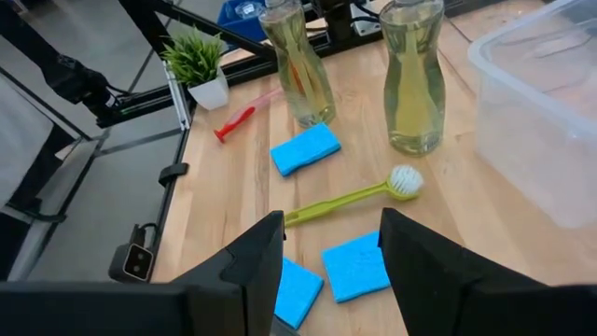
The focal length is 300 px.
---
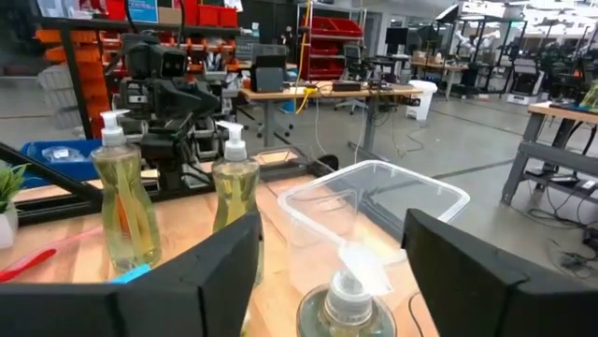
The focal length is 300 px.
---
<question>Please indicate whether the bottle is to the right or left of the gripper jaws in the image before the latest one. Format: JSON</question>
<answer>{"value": "right"}</answer>
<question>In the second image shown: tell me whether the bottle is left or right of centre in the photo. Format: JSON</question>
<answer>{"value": "left"}</answer>
